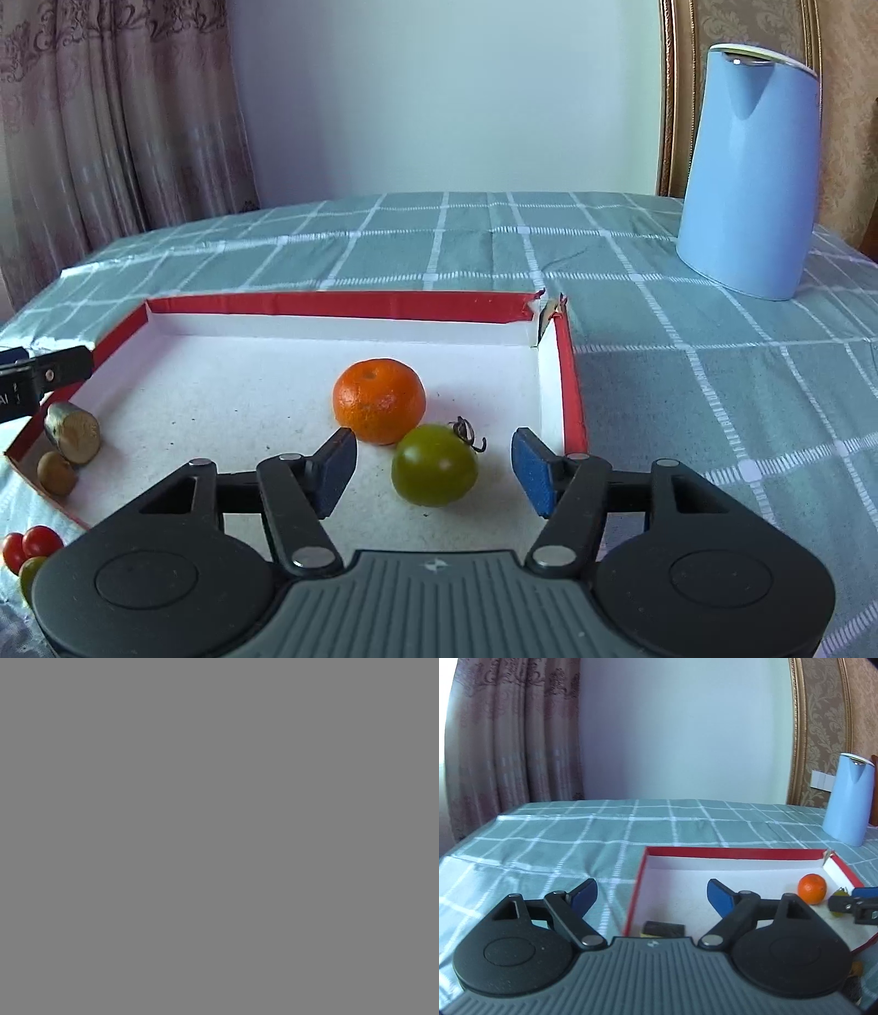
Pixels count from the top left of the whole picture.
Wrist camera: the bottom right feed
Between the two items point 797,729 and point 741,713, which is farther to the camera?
point 741,713

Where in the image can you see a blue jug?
(848, 798)

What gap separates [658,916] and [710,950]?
0.158 m

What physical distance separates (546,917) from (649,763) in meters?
1.110

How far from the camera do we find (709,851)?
0.276m

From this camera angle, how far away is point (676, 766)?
107.9 centimetres

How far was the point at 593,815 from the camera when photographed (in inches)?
18.27

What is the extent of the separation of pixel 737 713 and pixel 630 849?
0.964 meters

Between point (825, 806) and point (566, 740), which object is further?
point (566, 740)

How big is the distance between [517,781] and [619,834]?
66.1 cm

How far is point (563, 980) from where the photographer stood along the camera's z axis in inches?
1.58

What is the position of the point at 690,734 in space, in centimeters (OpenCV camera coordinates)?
(19.7, -51.9, 98.9)

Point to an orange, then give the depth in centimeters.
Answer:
(812, 888), 19.1 centimeters

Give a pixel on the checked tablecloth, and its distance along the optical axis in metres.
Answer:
[554,839], 0.362 metres

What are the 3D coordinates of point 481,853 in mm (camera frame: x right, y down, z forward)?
(-342, 42, 299)

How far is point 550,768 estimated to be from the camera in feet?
3.351

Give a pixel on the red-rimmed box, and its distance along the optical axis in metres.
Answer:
(735,852), 0.273 metres

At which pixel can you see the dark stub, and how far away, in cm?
[664, 928], 15.4 cm

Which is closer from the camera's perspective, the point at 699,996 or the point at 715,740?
the point at 699,996

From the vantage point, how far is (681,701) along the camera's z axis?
92.3 cm

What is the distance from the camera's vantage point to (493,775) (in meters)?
0.627

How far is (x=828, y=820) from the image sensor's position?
0.410m
